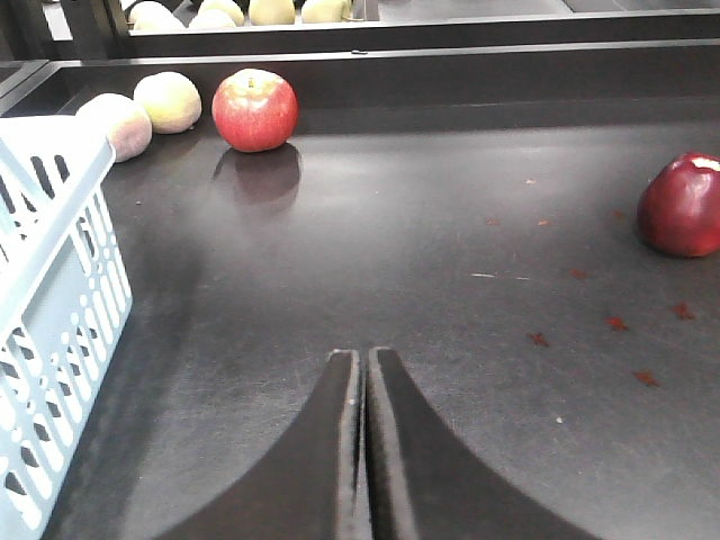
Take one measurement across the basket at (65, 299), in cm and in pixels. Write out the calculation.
Actual size ≈ 24.4 cm
Endpoints: (65, 116), (65, 473)
Size in the image = 473 - 116 = 357 px
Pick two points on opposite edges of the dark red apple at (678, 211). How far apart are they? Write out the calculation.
Actual size ≈ 8.3 cm
Endpoints: (678, 158), (678, 254)
Size in the image = 254 - 158 = 96 px
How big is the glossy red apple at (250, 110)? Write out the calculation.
Actual size ≈ 10.2 cm
Endpoints: (212, 110), (298, 110)
Size in the image = 298 - 212 = 86 px
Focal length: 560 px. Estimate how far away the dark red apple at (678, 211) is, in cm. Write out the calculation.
Distance from the camera = focal length * actual size / size in the image = 560 * 8.3 / 96 = 48.4 cm
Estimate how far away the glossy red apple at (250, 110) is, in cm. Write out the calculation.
Distance from the camera = focal length * actual size / size in the image = 560 * 10.2 / 86 = 66.4 cm
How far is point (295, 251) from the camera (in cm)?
53.2
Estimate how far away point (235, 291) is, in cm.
48.7
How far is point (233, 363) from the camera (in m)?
0.419
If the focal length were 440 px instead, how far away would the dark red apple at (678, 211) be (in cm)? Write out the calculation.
Distance from the camera = focal length * actual size / size in the image = 440 * 8.3 / 96 = 38.0 cm
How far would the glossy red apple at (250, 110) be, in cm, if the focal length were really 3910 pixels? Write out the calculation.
Distance from the camera = focal length * actual size / size in the image = 3910 * 10.2 / 86 = 463.7 cm
